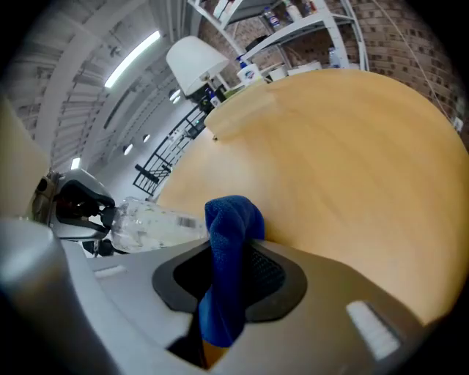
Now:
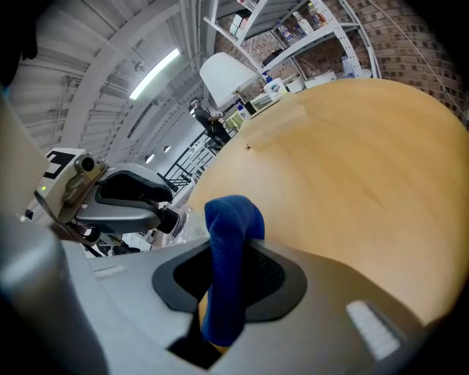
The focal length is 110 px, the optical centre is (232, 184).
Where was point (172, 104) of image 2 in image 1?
[151, 90]
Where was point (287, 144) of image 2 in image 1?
[250, 136]
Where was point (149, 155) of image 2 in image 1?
[127, 146]
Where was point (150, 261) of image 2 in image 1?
on the gripper
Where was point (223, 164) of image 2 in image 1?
[192, 156]
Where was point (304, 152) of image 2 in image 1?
[264, 146]
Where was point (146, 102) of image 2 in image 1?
[124, 89]
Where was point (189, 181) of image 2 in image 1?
[169, 171]
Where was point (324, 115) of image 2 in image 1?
[295, 104]
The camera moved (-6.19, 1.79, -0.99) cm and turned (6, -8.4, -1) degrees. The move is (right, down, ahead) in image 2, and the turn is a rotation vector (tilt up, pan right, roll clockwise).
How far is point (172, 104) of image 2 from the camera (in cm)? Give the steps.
In image 1: (151, 90)
Lens distortion: too large to triangulate
Depth by eye: about 343.3 cm
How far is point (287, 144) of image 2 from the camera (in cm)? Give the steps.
In image 1: (250, 136)
Lens distortion: too large to triangulate
Depth by eye: about 26.6 cm
